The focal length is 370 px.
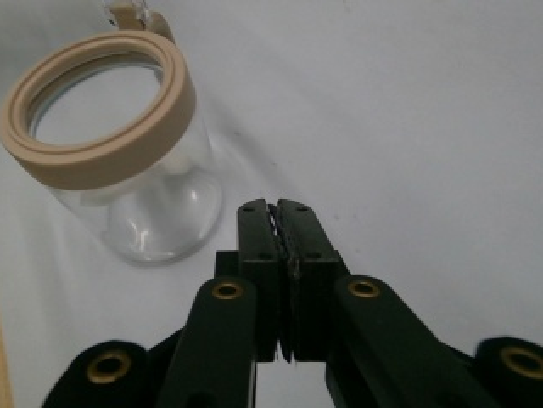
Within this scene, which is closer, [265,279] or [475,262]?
[265,279]

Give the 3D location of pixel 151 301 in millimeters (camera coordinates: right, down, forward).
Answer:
(-64, 52, 191)

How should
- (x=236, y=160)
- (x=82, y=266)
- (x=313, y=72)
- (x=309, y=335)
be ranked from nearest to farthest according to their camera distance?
(x=309, y=335) < (x=82, y=266) < (x=236, y=160) < (x=313, y=72)

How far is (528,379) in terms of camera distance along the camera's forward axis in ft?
0.176

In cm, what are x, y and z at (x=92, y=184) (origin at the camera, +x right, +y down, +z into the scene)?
(-7.0, -0.8, 13.9)

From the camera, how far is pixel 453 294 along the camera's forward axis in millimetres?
183

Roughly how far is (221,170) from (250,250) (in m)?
0.157

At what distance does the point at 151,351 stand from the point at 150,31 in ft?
0.504

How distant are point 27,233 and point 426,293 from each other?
230 mm

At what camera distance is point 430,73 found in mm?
264

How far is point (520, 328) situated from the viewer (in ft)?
0.567

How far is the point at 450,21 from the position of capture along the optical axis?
0.962ft

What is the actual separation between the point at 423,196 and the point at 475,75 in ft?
0.356

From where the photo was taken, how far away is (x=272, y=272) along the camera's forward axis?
77mm

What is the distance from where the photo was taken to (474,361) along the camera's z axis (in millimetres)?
59

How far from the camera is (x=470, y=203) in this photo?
8.20 inches

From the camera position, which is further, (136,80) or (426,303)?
(136,80)
